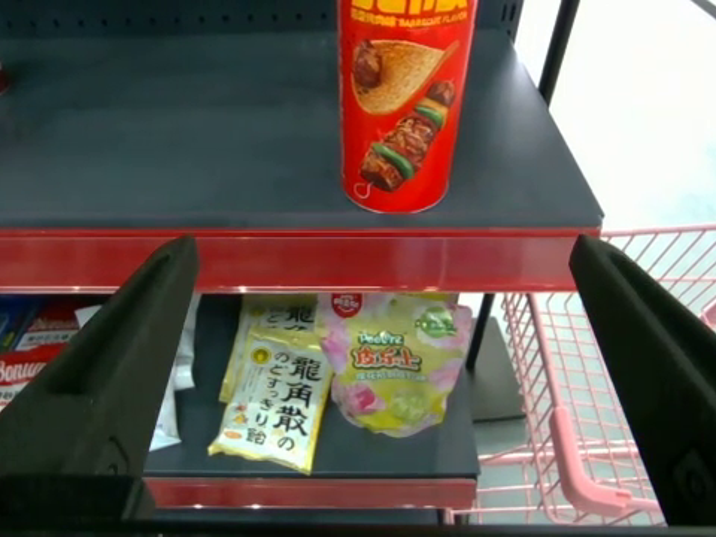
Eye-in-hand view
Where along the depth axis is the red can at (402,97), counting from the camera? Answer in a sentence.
From where the picture was taken, the red can at (402,97) is about 9.2 inches away.
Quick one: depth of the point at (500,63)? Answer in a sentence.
The camera sees the point at (500,63) at a depth of 16.9 inches.
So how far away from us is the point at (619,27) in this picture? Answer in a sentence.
The camera is separated from the point at (619,27) by 108.2 inches.
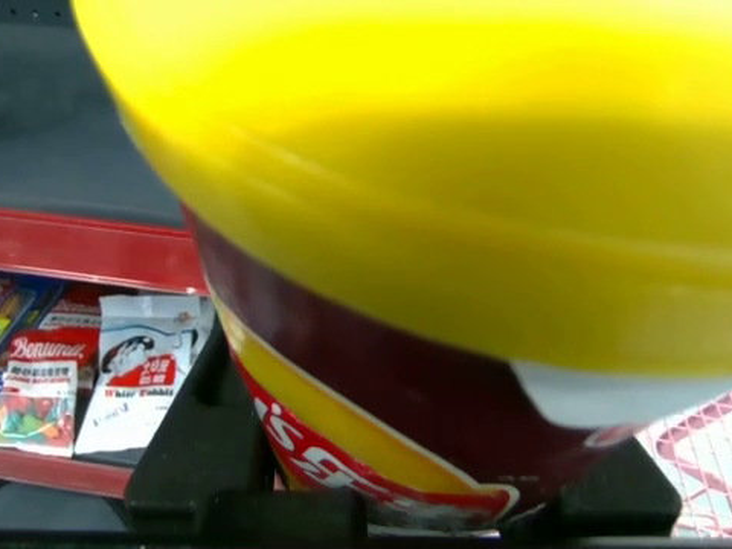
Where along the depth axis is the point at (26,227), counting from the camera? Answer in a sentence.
From where the picture was taken, the point at (26,227) is about 11.7 inches away.
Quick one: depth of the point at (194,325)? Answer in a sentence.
The camera sees the point at (194,325) at a depth of 27.0 inches.
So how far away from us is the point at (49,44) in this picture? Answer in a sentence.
The camera is separated from the point at (49,44) by 18.8 inches.
